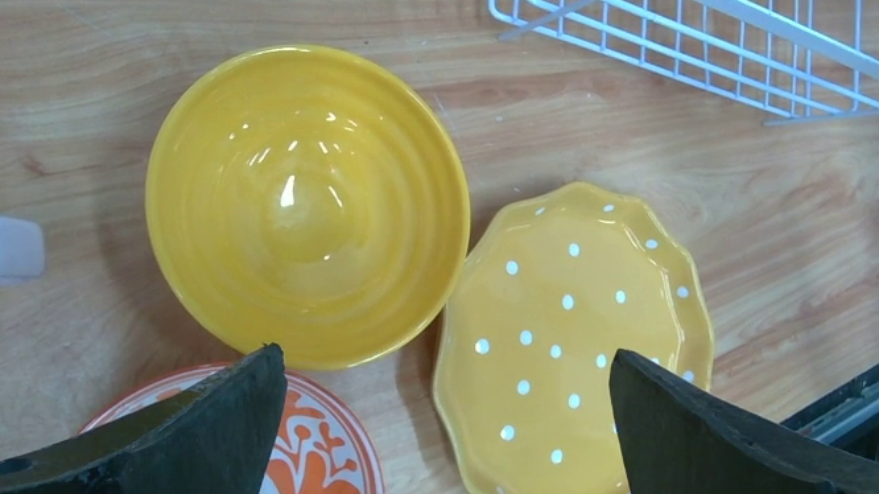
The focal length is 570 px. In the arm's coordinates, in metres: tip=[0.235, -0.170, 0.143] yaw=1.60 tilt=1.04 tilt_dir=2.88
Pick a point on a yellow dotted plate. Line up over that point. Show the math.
Yellow dotted plate: pixel (576, 288)
Going straight down, the gripper lands at: (352, 351)
Error right in the picture ≈ 0.142 m
Error up in the picture ≈ 0.036 m
Picture right, in the arm's axes = (cos(yaw), sin(yaw)) = (cos(1.60), sin(1.60)) = (-0.029, 1.000)
Picture up, in the arm's axes = (-sin(yaw), cos(yaw)) = (-1.000, -0.029)
Move = error right * picture right + error up * picture up = 0.142 * (-0.029, 1.000) + 0.036 * (-1.000, -0.029) = (-0.040, 0.141) m
New position = tip + move = (0.235, -0.170) + (-0.040, 0.141) = (0.195, -0.029) m
Length of the move = sqrt((-0.040)^2 + 0.141^2) = 0.147 m
Lined up before the move (within 0.02 m)? 0.147 >= 0.02, so no
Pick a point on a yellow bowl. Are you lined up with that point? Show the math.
Yellow bowl: pixel (308, 194)
Going straight down, the gripper lands at: (352, 351)
Error right in the picture ≈ -0.014 m
Error up in the picture ≈ 0.067 m
Picture right, in the arm's axes = (cos(yaw), sin(yaw)) = (cos(1.60), sin(1.60)) = (-0.029, 1.000)
Picture up, in the arm's axes = (-sin(yaw), cos(yaw)) = (-1.000, -0.029)
Move = error right * picture right + error up * picture up = -0.014 * (-0.029, 1.000) + 0.067 * (-1.000, -0.029) = (-0.067, -0.016) m
New position = tip + move = (0.235, -0.170) + (-0.067, -0.016) = (0.168, -0.186) m
Length of the move = sqrt((-0.067)^2 + (-0.016)^2) = 0.069 m
Lined up (within 0.02 m)? 0.069 >= 0.02, so no
